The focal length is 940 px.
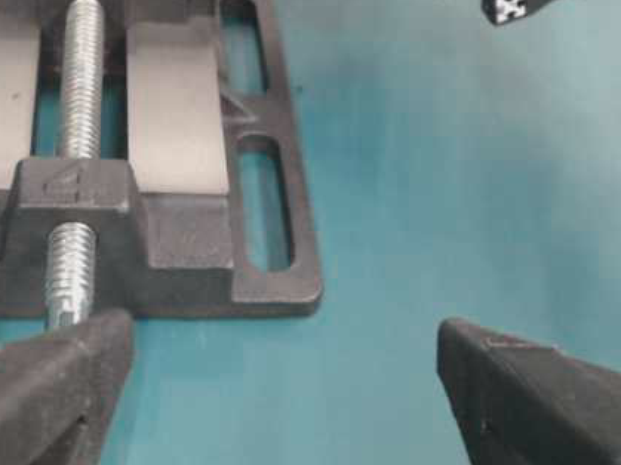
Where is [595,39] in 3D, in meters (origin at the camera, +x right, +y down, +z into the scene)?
(0.138, -0.094, 0.468)

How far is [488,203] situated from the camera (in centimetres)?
37.5

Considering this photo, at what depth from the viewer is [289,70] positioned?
0.409 meters

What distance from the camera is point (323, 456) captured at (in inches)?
11.24

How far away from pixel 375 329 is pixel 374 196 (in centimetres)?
6.4

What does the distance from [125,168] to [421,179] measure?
138 mm

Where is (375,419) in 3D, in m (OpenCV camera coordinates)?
(0.021, 0.059, 0.298)

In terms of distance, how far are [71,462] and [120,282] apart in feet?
0.524

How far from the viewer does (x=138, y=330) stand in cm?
30.4

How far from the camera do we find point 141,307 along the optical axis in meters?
0.302

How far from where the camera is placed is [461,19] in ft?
1.501

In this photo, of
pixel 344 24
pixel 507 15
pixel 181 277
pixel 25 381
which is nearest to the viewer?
pixel 25 381

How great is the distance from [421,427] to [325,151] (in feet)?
0.414

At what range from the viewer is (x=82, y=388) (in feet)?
0.441

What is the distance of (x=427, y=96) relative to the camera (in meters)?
0.413

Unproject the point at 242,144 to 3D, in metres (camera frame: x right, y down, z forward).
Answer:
(-0.026, -0.034, 0.367)

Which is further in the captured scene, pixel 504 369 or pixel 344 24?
pixel 344 24

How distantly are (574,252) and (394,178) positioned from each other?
0.243 ft

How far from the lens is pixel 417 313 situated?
0.330 m

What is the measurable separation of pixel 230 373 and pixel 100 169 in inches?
3.02

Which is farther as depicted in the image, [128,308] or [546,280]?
[546,280]

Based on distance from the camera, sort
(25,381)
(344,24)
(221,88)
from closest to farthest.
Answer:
1. (25,381)
2. (221,88)
3. (344,24)

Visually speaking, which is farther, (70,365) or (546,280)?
(546,280)
